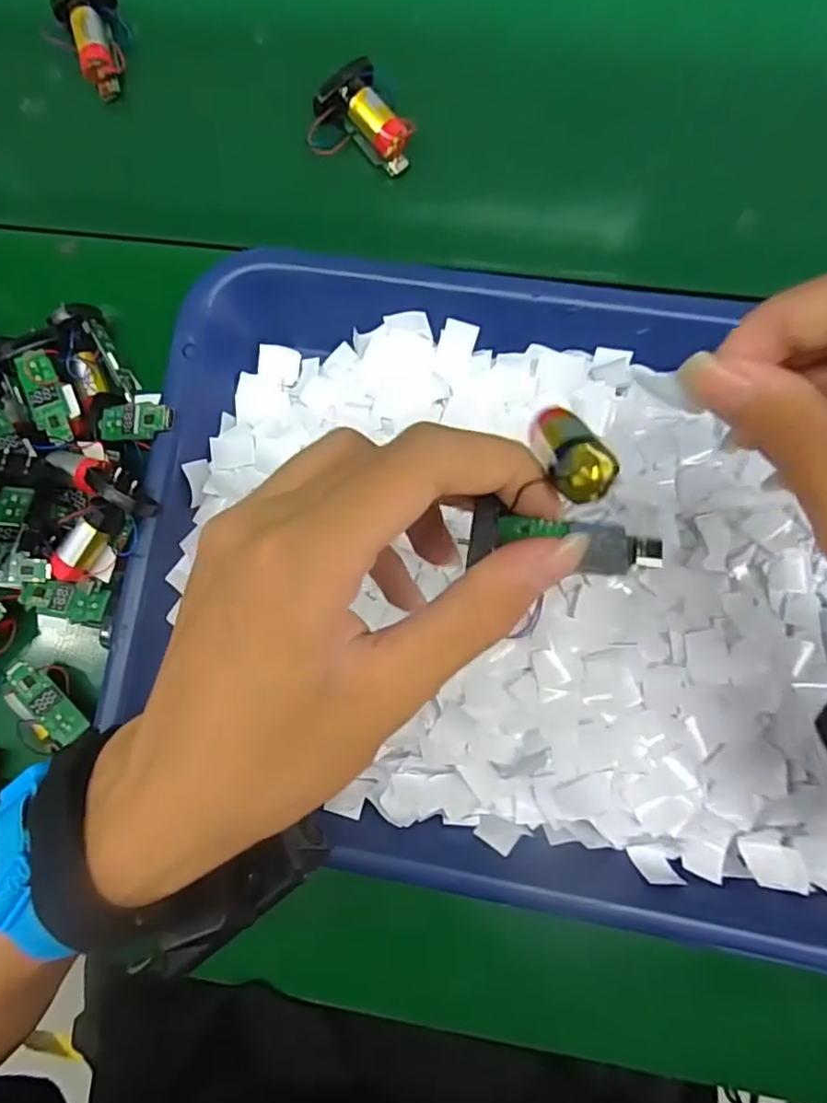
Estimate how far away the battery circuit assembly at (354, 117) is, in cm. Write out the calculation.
Edges: (360, 57), (397, 178)
Real size ≈ 6.2 cm
Apparent size = √((397 - 360)² + (178 - 57)²) = 127 px
Focal length ≈ 620 px
Depth = focal length × real size / apparent size = 620 × 6.2 / 127 = 30.3 cm
